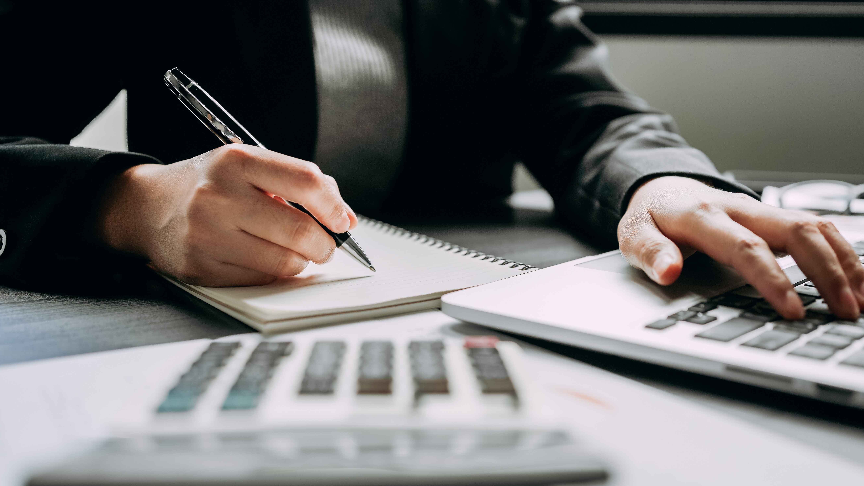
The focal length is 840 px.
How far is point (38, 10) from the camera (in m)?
0.508
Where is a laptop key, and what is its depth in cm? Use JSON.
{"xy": [731, 329], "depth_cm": 30.9}
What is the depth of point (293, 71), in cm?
55.5
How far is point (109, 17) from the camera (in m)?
0.534
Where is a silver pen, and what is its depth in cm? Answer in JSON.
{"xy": [241, 135], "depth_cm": 41.3}
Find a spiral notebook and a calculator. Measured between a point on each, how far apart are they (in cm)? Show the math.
Spiral notebook: pixel (360, 286), depth: about 37.5 cm
Calculator: pixel (331, 424), depth: about 21.7 cm
Offset across the image: about 4.1 cm
Depth offset = 37.5 - 21.7 = 15.8 cm
Straight-line distance = sqrt(offset across the image^2 + depth offset^2) = sqrt(4.1^2 + 15.8^2) = 16.3 cm
